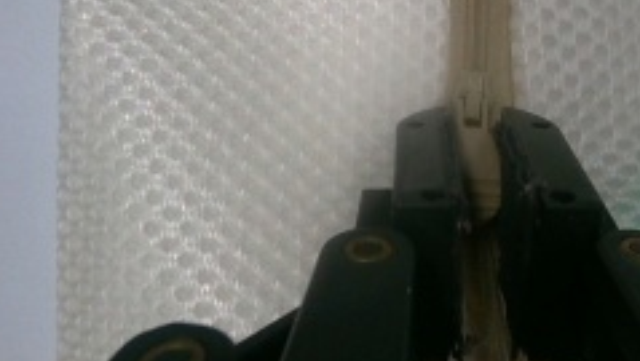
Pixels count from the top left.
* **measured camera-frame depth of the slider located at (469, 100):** 97 mm
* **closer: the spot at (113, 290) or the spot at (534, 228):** the spot at (534, 228)
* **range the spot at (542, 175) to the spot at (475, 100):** 27 mm
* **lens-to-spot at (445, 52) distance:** 99 mm
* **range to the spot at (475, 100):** 97 mm
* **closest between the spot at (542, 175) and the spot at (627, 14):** the spot at (542, 175)
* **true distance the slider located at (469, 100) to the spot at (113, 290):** 75 mm
